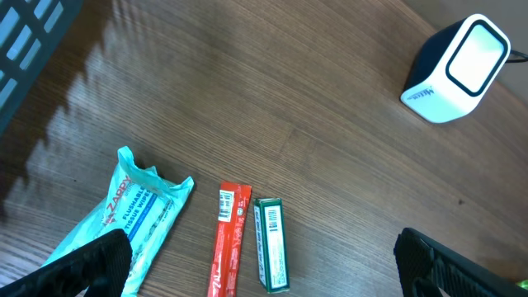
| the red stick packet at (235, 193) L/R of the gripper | left |
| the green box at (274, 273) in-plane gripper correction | right: 0.4 inches, then down: 6.4 inches |
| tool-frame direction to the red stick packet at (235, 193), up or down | down |
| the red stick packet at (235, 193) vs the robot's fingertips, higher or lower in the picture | higher |
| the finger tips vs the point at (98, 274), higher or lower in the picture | higher |
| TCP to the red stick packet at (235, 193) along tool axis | 6.8 inches |
